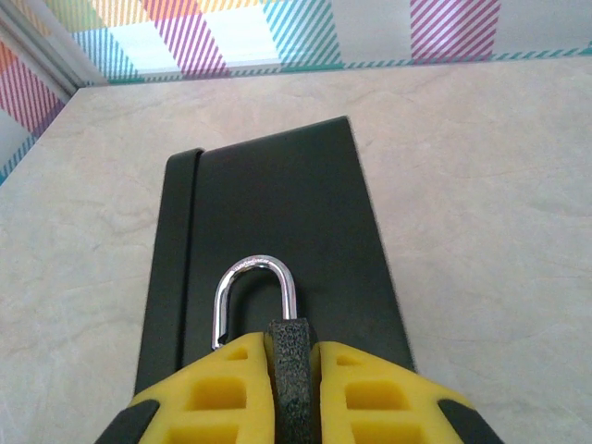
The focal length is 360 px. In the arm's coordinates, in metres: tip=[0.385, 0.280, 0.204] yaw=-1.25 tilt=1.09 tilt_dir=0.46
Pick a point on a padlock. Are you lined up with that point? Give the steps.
Padlock: at (288, 333)
Spot straight below the gripper: (297, 360)
Offset right in the picture ≈ 0.003 m
Offset up in the picture ≈ 0.000 m
Picture right, in the arm's axes = (cos(yaw), sin(yaw)) = (cos(-1.25), sin(-1.25)) = (0.315, -0.949)
Picture up, in the arm's axes = (-sin(yaw), cos(yaw)) = (0.949, 0.315)
Move = offset right × picture right + offset up × picture up = 0.003 × (0.315, -0.949) + 0.000 × (0.949, 0.315) = (0.001, -0.003) m
Target = tip + move = (0.385, 0.280) + (0.001, -0.003) = (0.386, 0.277) m
Distance to move = √(0.001² + (-0.003)²) = 0.003 m
Lined up (within 0.02 m)? 0.003 < 0.02, so yes
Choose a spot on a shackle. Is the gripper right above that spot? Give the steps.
Shackle: at (257, 264)
Spot straight below the gripper: (297, 360)
Offset right in the picture ≈ -0.013 m
Offset up in the picture ≈ 0.031 m
Picture right, in the arm's axes = (cos(yaw), sin(yaw)) = (cos(-1.25), sin(-1.25)) = (0.315, -0.949)
Picture up, in the arm's axes = (-sin(yaw), cos(yaw)) = (0.949, 0.315)
Move = offset right × picture right + offset up × picture up = -0.013 × (0.315, -0.949) + 0.031 × (0.949, 0.315) = (0.025, 0.022) m
Target = tip + move = (0.385, 0.280) + (0.025, 0.022) = (0.410, 0.302) m
Distance to move = √(0.025² + 0.022²) = 0.033 m
Lined up (within 0.02 m)? 0.033 ≥ 0.02, so no
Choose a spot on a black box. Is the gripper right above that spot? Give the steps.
Black box: at (277, 185)
Spot straight below the gripper: (297, 360)
Offset right in the picture ≈ -0.010 m
Offset up in the picture ≈ 0.072 m
Picture right, in the arm's axes = (cos(yaw), sin(yaw)) = (cos(-1.25), sin(-1.25)) = (0.315, -0.949)
Picture up, in the arm's axes = (-sin(yaw), cos(yaw)) = (0.949, 0.315)
Move = offset right × picture right + offset up × picture up = -0.010 × (0.315, -0.949) + 0.072 × (0.949, 0.315) = (0.065, 0.032) m
Target = tip + move = (0.385, 0.280) + (0.065, 0.032) = (0.450, 0.312) m
Distance to move = √(0.065² + 0.032²) = 0.072 m
Lined up (within 0.02 m)? 0.072 ≥ 0.02, so no
